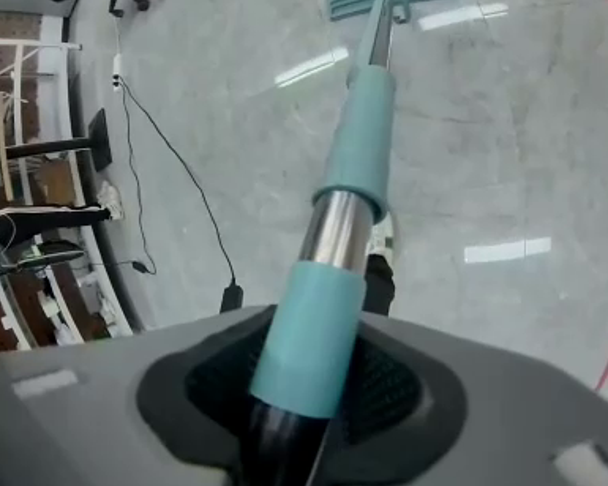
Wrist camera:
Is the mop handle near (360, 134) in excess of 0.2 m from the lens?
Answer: No
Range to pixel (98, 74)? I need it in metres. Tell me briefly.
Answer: Roughly 1.034 m from the viewpoint.
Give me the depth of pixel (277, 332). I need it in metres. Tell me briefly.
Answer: Estimated at 0.087 m.
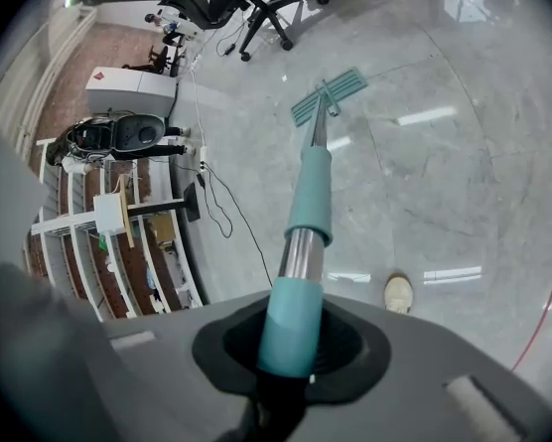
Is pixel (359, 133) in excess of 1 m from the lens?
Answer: No
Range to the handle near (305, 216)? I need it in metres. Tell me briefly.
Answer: Roughly 0.094 m from the viewpoint.
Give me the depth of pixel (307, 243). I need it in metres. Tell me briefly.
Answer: Estimated at 0.087 m.
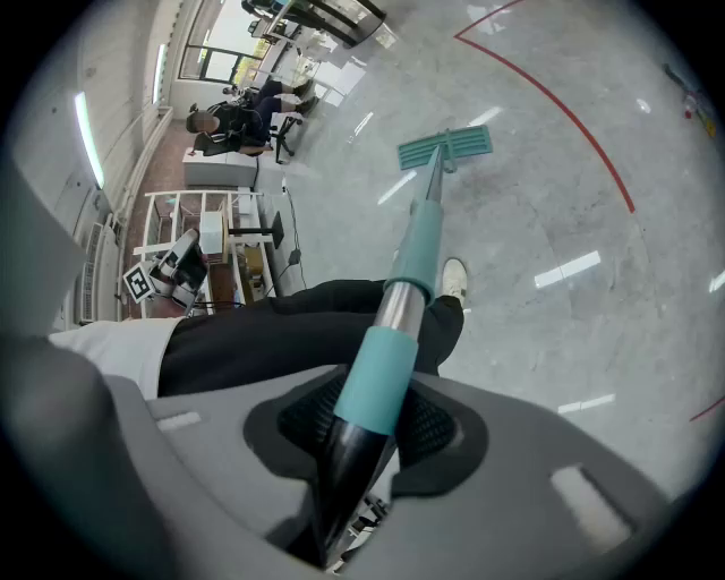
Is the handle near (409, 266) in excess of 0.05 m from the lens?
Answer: Yes
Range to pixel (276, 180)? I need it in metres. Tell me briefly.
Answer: Roughly 1.853 m from the viewpoint.
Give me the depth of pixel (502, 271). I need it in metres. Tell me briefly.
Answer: Estimated at 0.523 m.
